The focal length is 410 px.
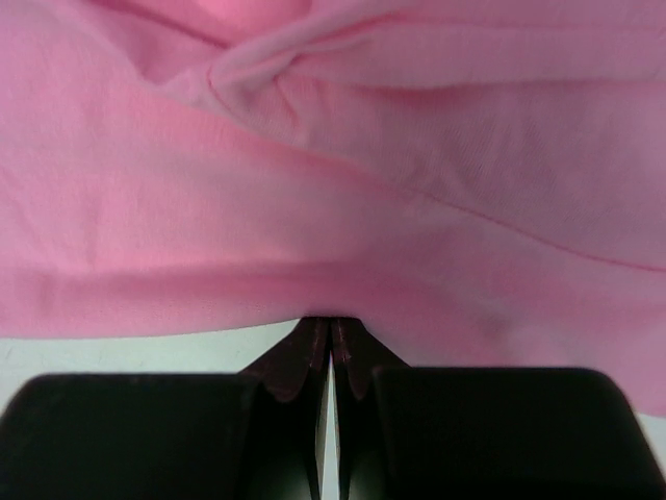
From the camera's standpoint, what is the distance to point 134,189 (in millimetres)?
116

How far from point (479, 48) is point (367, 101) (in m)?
0.029

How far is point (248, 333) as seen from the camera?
0.150 meters

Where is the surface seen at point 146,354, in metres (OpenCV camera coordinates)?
(-0.071, 0.041, 0.158)

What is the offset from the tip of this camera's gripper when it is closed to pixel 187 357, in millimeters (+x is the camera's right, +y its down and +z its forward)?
(-55, 22, 9)

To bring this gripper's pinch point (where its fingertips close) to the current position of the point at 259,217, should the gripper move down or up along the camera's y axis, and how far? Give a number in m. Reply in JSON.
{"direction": "up", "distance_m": 0.030}

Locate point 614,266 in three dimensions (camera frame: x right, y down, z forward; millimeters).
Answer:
(86, 5, 122)

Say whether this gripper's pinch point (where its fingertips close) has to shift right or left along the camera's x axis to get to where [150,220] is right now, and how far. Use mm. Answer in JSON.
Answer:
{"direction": "left", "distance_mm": 53}

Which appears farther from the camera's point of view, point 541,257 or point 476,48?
point 541,257

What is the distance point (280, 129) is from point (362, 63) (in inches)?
1.03

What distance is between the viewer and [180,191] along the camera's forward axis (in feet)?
0.378

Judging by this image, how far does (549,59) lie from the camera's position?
3.81 inches

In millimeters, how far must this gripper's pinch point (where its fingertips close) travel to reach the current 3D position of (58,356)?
110

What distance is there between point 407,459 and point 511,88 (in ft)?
0.333

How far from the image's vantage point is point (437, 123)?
10.5 centimetres

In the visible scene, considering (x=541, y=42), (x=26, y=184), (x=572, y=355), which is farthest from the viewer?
(x=572, y=355)

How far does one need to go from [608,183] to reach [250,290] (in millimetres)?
106

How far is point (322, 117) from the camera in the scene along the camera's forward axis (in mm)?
105

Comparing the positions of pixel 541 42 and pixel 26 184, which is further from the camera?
pixel 26 184

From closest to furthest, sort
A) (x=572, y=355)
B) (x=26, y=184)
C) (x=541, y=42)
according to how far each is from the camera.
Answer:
(x=541, y=42)
(x=26, y=184)
(x=572, y=355)

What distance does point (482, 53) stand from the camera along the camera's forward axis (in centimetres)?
9.6

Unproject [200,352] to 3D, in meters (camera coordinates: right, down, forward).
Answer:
(-0.049, 0.040, 0.156)

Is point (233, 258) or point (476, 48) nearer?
point (476, 48)

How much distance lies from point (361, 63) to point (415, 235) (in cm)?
4.9

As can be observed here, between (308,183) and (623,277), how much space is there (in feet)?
0.328

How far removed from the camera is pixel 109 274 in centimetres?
12.9

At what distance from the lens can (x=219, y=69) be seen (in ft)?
0.320
